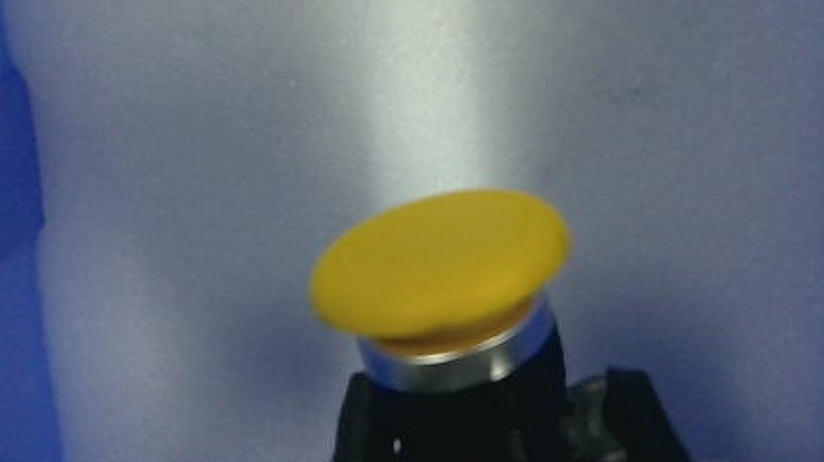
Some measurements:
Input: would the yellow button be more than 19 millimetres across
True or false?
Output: True
